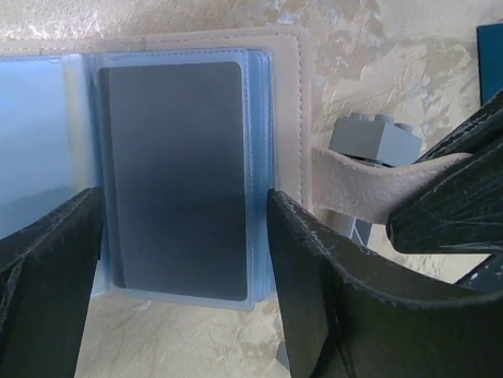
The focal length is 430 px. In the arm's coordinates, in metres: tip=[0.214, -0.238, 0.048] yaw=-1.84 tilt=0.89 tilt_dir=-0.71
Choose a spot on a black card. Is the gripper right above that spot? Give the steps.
Black card: pixel (171, 119)
Where the gripper would land: (183, 199)
Offset right in the image ≈ -0.004 m
Offset up in the image ≈ 0.028 m
Image right, in the arm's axes = (cos(yaw), sin(yaw)) = (cos(-1.84), sin(-1.84)) = (-0.266, -0.964)
Image up, in the arm's axes = (-sin(yaw), cos(yaw)) = (0.964, -0.266)
Move = offset right · image right + offset up · image up = -0.004 · (-0.266, -0.964) + 0.028 · (0.964, -0.266) = (0.028, -0.004) m
Goal = tip + move = (0.214, -0.238) + (0.028, -0.004) = (0.242, -0.242) m
Distance to move = √(0.028² + (-0.004)²) = 0.028 m
Lined up (within 0.02 m)? 0.028 ≥ 0.02, so no
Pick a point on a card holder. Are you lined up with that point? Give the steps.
Card holder: pixel (1, 137)
Where the gripper would land: (183, 199)
Offset right in the image ≈ -0.056 m
Offset up in the image ≈ 0.021 m
Image right, in the arm's axes = (cos(yaw), sin(yaw)) = (cos(-1.84), sin(-1.84)) = (-0.266, -0.964)
Image up, in the arm's axes = (-sin(yaw), cos(yaw)) = (0.964, -0.266)
Move = offset right · image right + offset up · image up = -0.056 · (-0.266, -0.964) + 0.021 · (0.964, -0.266) = (0.035, 0.048) m
Goal = tip + move = (0.214, -0.238) + (0.035, 0.048) = (0.249, -0.190) m
Distance to move = √(0.035² + 0.048²) = 0.059 m
Lined up (within 0.02 m)? 0.059 ≥ 0.02, so no
